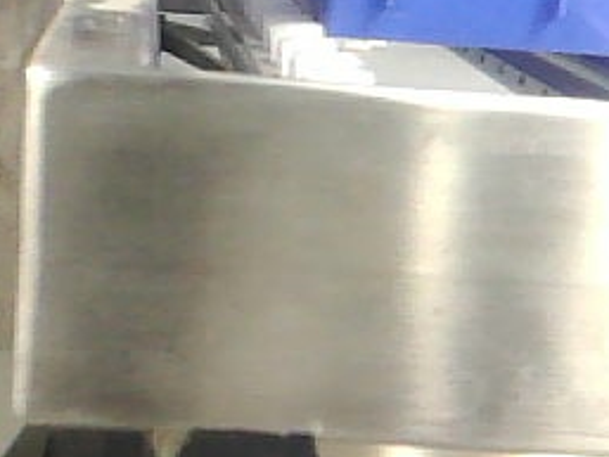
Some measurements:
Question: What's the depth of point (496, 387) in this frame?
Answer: about 22.4cm

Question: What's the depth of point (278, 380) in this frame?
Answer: about 21.9cm

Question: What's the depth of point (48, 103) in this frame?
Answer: about 20.0cm

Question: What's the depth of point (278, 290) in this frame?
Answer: about 21.6cm

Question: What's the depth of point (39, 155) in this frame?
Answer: about 20.1cm

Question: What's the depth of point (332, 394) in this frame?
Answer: about 22.0cm

